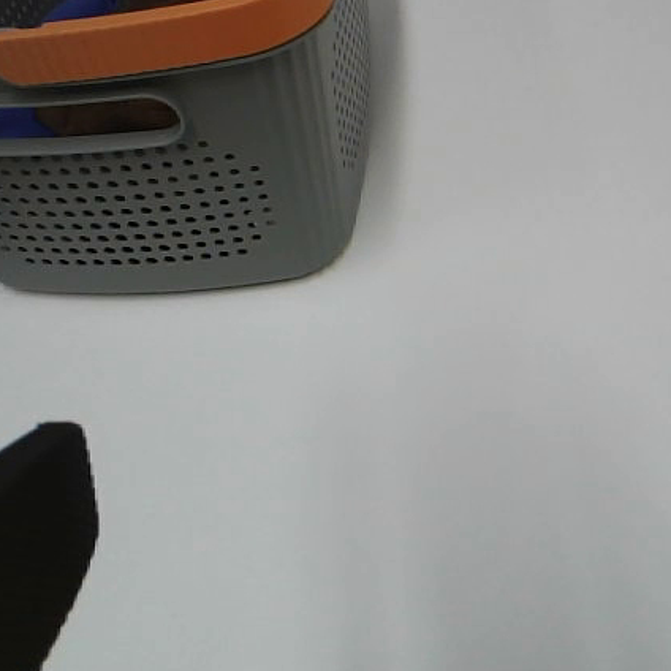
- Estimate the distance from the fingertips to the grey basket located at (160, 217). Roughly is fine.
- Around 13 inches
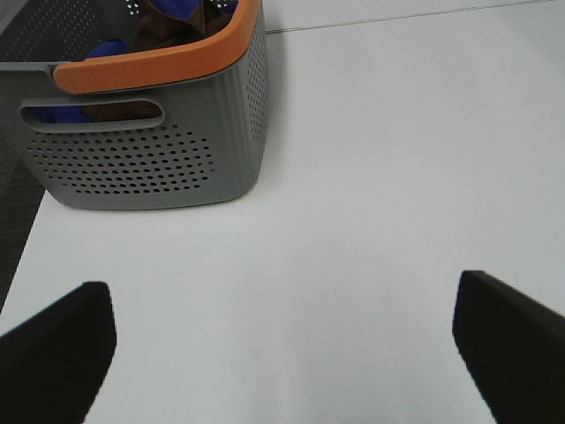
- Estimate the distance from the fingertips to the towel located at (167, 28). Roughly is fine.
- Around 17 inches
